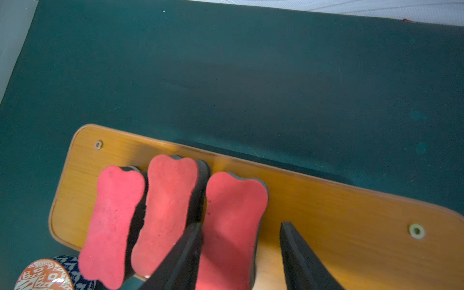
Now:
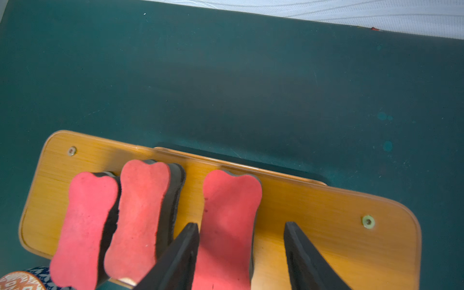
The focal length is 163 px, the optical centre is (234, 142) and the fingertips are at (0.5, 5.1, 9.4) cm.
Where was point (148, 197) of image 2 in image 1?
[176, 194]
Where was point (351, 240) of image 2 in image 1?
[395, 250]
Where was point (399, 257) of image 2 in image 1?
[455, 274]
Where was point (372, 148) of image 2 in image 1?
[403, 149]
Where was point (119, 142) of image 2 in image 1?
[145, 137]
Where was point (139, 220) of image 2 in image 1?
[166, 217]
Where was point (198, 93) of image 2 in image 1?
[216, 90]
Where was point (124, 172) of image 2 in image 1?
[152, 167]
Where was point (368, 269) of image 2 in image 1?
[416, 285]
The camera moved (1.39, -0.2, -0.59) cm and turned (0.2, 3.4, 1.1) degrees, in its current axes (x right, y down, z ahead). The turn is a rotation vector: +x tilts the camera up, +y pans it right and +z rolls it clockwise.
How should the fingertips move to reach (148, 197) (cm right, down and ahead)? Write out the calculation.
Same point in image 1: (176, 194)
Lens distortion: small
With the camera's turn undone = (176, 194) rotated by (-0.2, -3.4, -1.1) degrees = (166, 197)
Shift in x = 166 - 148 = 18 px
Pixels from centre = 166 - 234 = -68 px
Depth = (focal length * move right - pixels from centre * move ahead) / shift = (163 * 1.39 - (-68) * (-0.59)) / 18 = (226.57 - 40.12) / 18 = 186.45 / 18 = 10.4 cm
Right of the camera ~ -5.5 cm
Down from the camera ~ 3.3 cm
Offset = (right, down, depth) - fingertips = (-5.5, 3.3, 10.4) - (0.5, 5.1, 9.4) = (-6.0, -1.8, 1.0) cm
Between the fingers? no
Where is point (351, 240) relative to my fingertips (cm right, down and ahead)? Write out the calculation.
Same point in image 1: (395, 250)
Lens distortion: small
With the camera's turn undone = (395, 250) rotated by (-0.2, -3.4, -1.1) degrees = (379, 242)
Shift in x = 379 - 351 = 28 px
Pixels from centre = 379 - 234 = 145 px
Depth = (focal length * move right - pixels from centre * move ahead) / shift = (163 * 1.39 - 145 * (-0.59)) / 28 = (226.57 - (-85.55)) / 28 = 312.12 / 28 = 11.1 cm
Right of the camera ~ 7.9 cm
Down from the camera ~ 6.2 cm
Offset = (right, down, depth) - fingertips = (7.9, 6.2, 11.1) - (0.5, 5.1, 9.4) = (7.4, 1.1, 1.7) cm
Between the fingers? no
